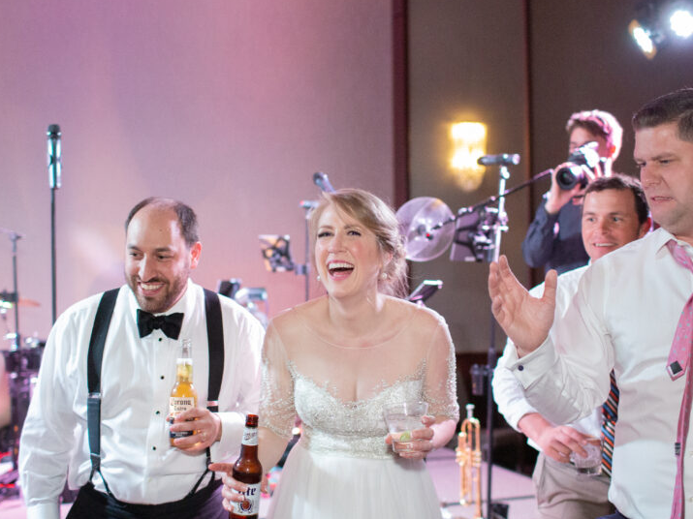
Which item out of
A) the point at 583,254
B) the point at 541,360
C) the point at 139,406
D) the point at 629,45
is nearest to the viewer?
the point at 541,360

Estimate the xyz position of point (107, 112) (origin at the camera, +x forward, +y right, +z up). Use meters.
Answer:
(7.39, -2.31, 1.42)

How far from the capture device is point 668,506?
6.84ft

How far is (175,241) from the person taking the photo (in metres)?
2.68

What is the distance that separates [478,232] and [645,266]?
2308mm

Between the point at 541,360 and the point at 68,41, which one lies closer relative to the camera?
the point at 541,360

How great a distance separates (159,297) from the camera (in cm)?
265

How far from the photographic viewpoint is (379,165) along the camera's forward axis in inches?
313

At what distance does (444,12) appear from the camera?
7672 mm

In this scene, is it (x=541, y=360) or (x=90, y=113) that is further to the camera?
(x=90, y=113)

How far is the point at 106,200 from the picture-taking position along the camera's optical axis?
7338mm

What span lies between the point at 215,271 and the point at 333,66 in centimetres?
245

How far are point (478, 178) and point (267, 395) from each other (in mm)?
5445

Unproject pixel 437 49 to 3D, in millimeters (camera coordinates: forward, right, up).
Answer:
(7705, 910, 2098)

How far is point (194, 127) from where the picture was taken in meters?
7.61

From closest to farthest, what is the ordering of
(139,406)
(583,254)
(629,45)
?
(139,406) < (583,254) < (629,45)

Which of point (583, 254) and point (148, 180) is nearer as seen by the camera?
point (583, 254)

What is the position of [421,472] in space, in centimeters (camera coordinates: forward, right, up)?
(232, 23, -65)

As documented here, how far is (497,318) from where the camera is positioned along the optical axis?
2.08 m

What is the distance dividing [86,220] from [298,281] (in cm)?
214

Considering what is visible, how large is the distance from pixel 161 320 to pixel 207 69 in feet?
18.0

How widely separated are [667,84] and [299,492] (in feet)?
17.5

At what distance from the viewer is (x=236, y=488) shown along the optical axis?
2.05 meters
